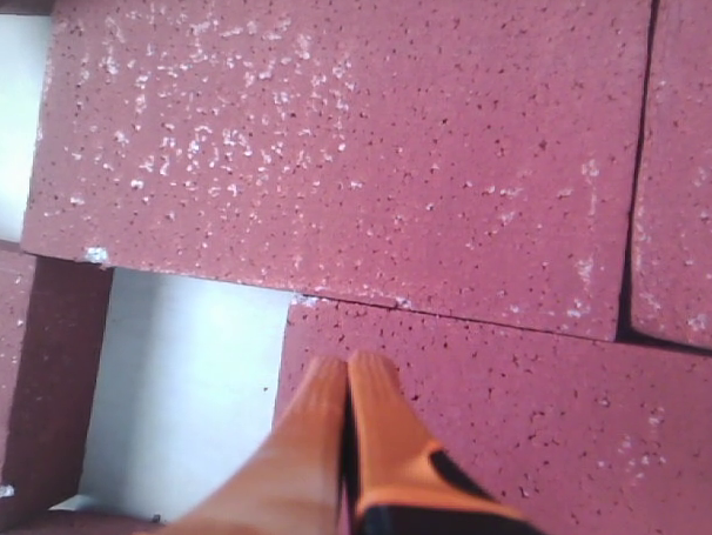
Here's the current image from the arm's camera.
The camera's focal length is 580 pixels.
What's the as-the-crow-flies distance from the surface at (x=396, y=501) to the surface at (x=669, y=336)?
About 143 mm
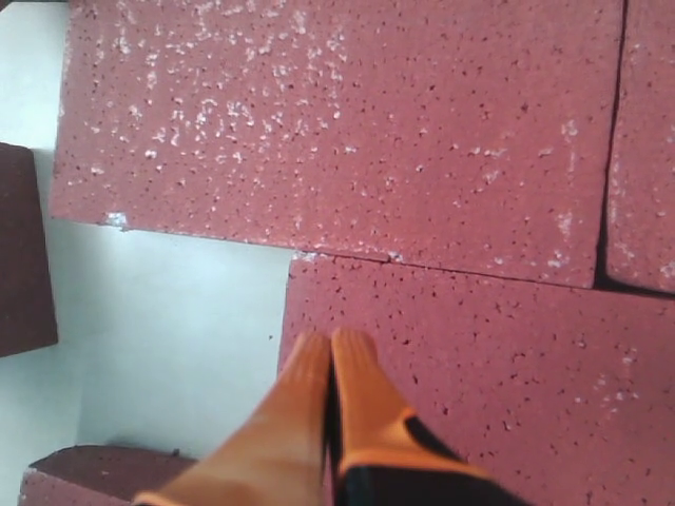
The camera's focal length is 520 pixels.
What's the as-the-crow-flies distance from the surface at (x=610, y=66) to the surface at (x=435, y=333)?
About 111 mm
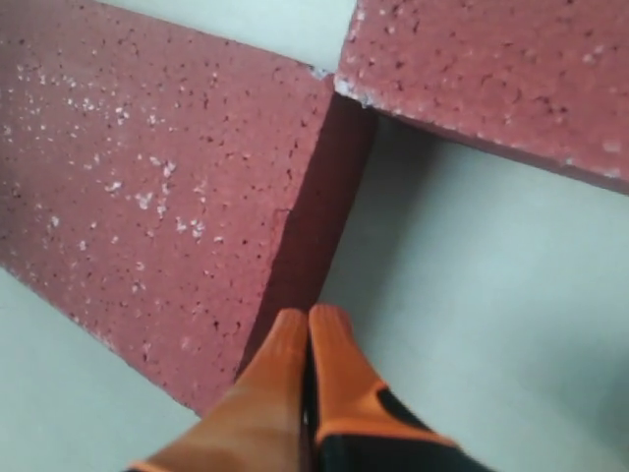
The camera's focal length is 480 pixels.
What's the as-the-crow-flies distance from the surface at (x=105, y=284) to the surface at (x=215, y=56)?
About 92 mm
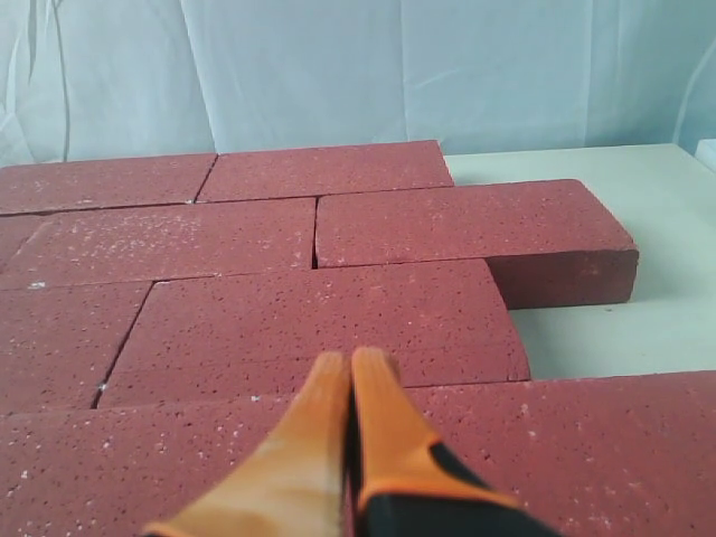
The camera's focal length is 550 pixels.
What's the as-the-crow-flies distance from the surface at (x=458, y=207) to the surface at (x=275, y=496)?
About 410 mm
